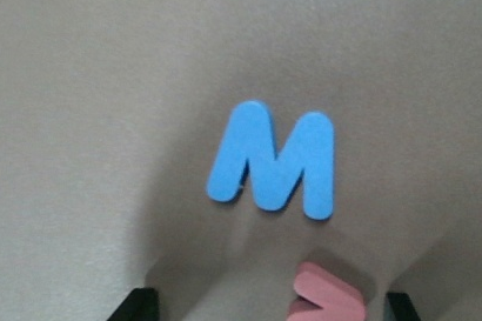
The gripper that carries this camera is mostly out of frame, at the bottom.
Operator: Tell me the horizontal and vertical moves to align the end effector with the small blue letter. Measure in cm. No need to be exact. Digits only. Count right and down as positive.
Robot: 0, -7
Operator: i need the depth for the small blue letter
Measure in cm. No need to be exact. Digits only.
Robot: 13
